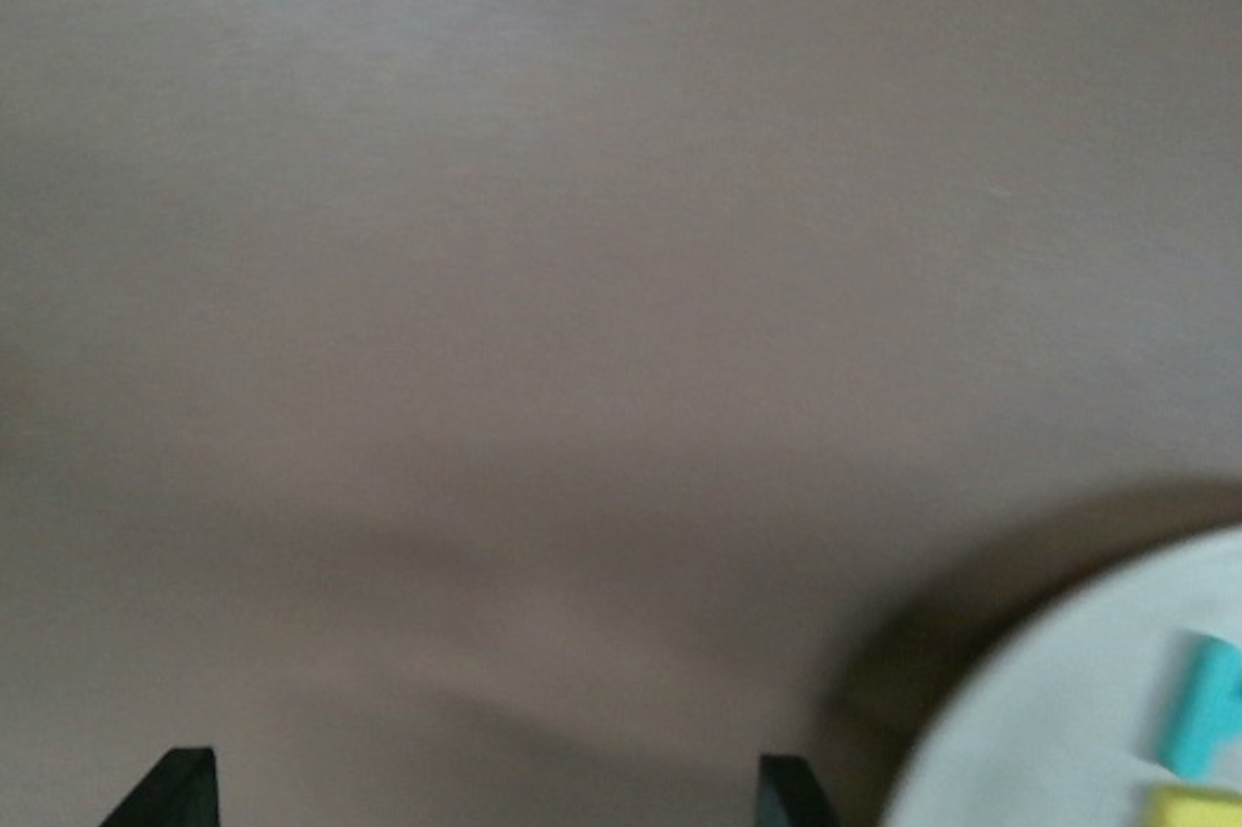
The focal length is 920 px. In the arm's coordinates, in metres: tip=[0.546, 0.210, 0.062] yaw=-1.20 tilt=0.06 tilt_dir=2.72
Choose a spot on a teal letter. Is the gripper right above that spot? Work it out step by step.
Teal letter: pixel (1219, 704)
Going straight down, the gripper lands at: (522, 634)
Gap right in the image ≈ 0.168 m
Gap up in the image ≈ -0.013 m
Image right, in the arm's axes = (cos(yaw), sin(yaw)) = (cos(-1.20), sin(-1.20)) = (0.362, -0.932)
Image up, in the arm's axes = (-sin(yaw), cos(yaw)) = (0.932, 0.362)
Move = gap right × image right + gap up × image up = 0.168 × (0.362, -0.932) + (-0.013) × (0.932, 0.362) = (0.049, -0.161) m
New position = tip + move = (0.546, 0.210) + (0.049, -0.161) = (0.595, 0.049) m
Distance to move = √(0.049² + (-0.161)²) = 0.168 m
Lined up (within 0.02 m)? 0.168 ≥ 0.02, so no
